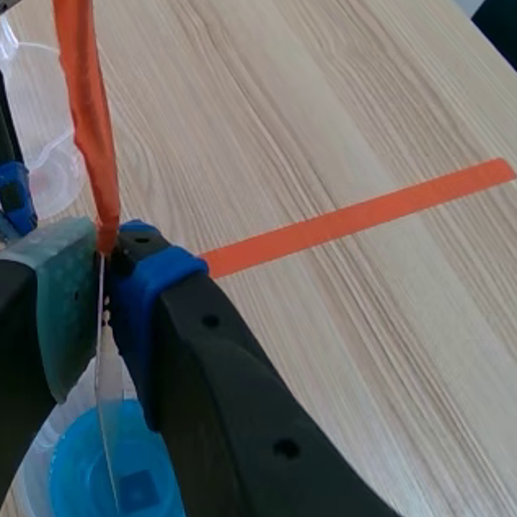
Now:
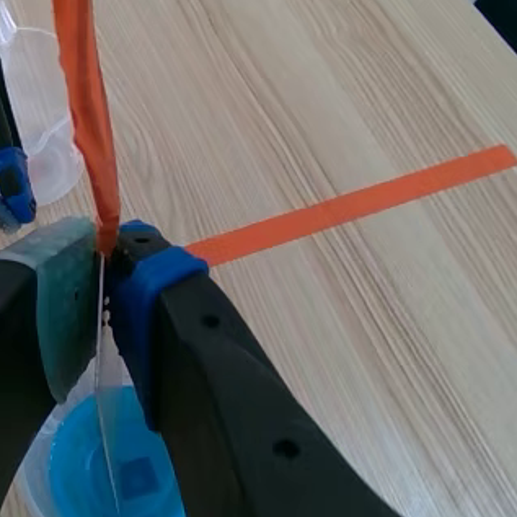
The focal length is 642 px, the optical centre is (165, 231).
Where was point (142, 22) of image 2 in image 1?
[143, 37]
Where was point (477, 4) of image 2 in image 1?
[474, 19]
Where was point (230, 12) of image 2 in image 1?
[230, 27]
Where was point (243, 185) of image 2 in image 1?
[243, 198]
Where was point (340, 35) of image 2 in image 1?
[338, 50]
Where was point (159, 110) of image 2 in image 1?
[159, 124]
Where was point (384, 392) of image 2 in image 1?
[383, 405]
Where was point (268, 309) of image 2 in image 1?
[268, 322]
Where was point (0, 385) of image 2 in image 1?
on the gripper
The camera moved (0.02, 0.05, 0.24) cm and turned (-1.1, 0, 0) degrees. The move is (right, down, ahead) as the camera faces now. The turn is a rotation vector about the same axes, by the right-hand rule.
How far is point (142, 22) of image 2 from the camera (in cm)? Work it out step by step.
In image 1: (143, 37)
Lens distortion: small
Corrected for the turn = (143, 37) rotated by (1.1, 0, 0) degrees = (143, 23)
Parallax in x = 143 - 142 = 1 px, too small to triangulate
Depth ~ 52.6 cm
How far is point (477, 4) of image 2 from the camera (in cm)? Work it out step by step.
In image 1: (474, 19)
Lens distortion: small
Corrected for the turn = (474, 19) rotated by (1.1, 0, 0) degrees = (476, 5)
Parallax in x = 476 - 477 = -1 px, too small to triangulate
Depth ~ 58.6 cm
